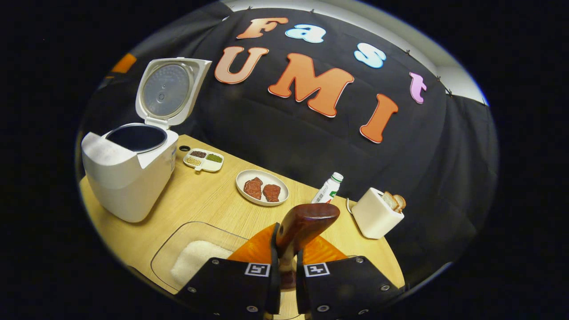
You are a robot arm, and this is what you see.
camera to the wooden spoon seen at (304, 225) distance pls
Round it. 7 centimetres
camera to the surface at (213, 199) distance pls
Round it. 37 centimetres
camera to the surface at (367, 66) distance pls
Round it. 48 centimetres
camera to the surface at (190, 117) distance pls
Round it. 71 centimetres
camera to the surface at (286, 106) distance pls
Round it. 63 centimetres
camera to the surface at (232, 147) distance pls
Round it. 76 centimetres
